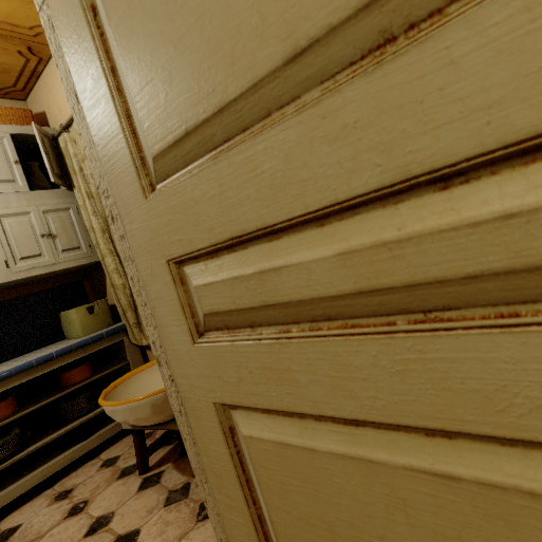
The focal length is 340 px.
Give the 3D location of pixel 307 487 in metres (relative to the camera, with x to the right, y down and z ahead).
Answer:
(0.08, 0.45, 0.72)

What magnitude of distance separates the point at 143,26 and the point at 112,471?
2487 mm

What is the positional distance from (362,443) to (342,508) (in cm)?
17

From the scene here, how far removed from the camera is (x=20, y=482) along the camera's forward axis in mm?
2257

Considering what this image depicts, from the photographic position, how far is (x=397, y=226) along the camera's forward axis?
0.46 meters

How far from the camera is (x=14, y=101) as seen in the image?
10.1ft

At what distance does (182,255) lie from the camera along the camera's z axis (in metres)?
0.78

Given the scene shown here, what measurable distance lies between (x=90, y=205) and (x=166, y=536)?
216 centimetres

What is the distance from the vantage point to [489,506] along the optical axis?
48cm

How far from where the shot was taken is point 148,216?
83 centimetres

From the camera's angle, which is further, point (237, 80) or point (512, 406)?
point (237, 80)

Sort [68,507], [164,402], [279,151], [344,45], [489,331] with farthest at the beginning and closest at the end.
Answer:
[68,507], [164,402], [279,151], [344,45], [489,331]

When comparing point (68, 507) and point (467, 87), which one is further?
point (68, 507)

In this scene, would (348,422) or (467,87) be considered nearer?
(467,87)

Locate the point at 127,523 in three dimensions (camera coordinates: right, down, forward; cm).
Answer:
(-69, 122, 175)

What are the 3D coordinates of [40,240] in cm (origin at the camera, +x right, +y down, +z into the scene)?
(-169, -23, 263)

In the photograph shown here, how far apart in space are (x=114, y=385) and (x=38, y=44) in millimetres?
2443

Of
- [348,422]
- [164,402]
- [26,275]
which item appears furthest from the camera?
[26,275]

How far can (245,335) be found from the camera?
737 mm

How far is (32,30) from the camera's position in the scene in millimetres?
2344

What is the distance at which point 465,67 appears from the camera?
355 mm

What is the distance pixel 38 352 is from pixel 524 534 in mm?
3024

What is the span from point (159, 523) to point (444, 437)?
1670 mm
